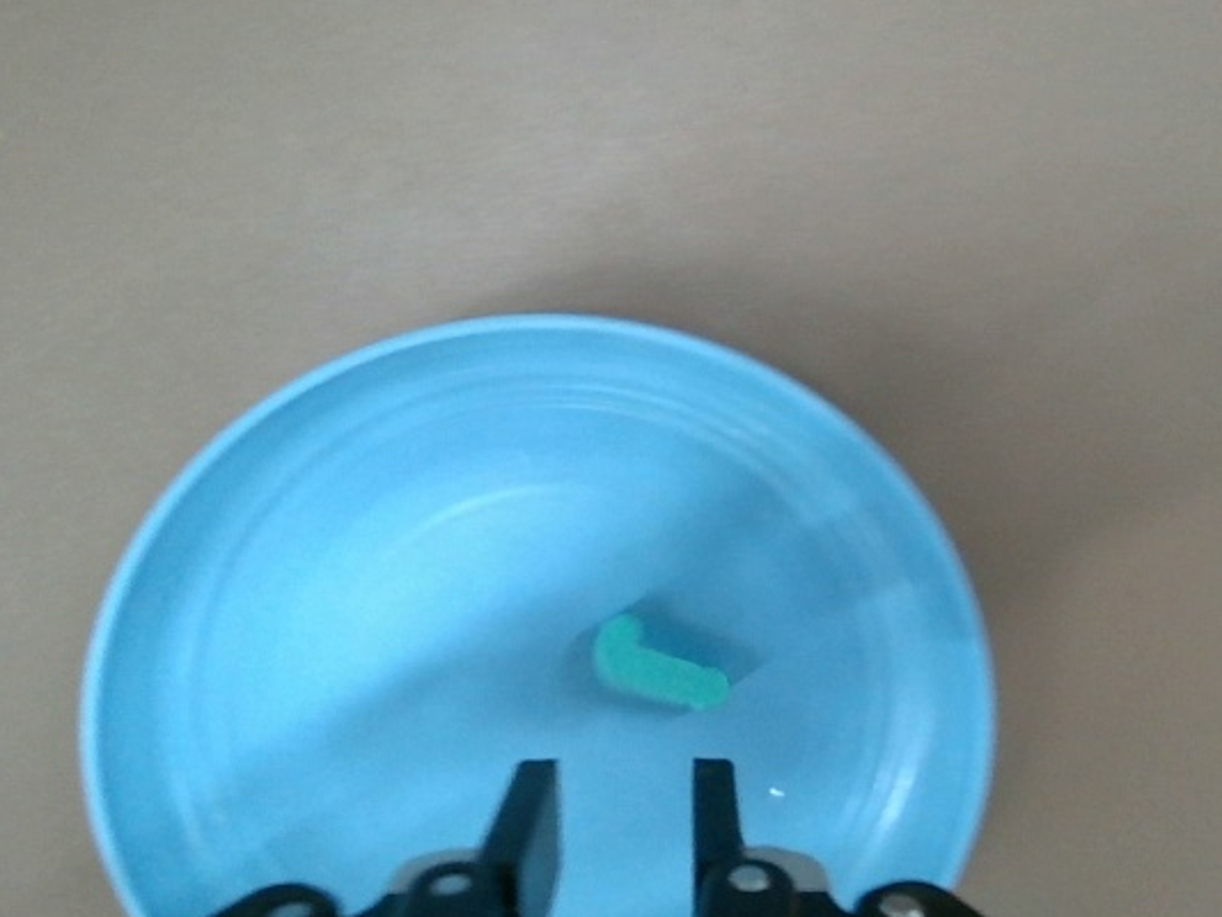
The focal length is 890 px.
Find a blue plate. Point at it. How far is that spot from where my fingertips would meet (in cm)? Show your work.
Where the fingertips would meet: pixel (623, 811), depth ≈ 16.4 cm
Blue plate: pixel (354, 613), depth ≈ 20.8 cm
Ahead = object depth − fingertip depth = 20.8 − 16.4 = 4.4 cm
Right of the fingertips ≈ -6.6 cm
Down from the fingertips ≈ -3.0 cm
Straight-line distance = √(ahead² + right² + down²) = √(4.4² + (-6.6)² + (-3.0)²) = 8.5 cm
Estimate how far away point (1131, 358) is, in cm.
21.6
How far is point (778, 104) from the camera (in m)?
0.198
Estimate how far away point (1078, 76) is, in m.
0.202
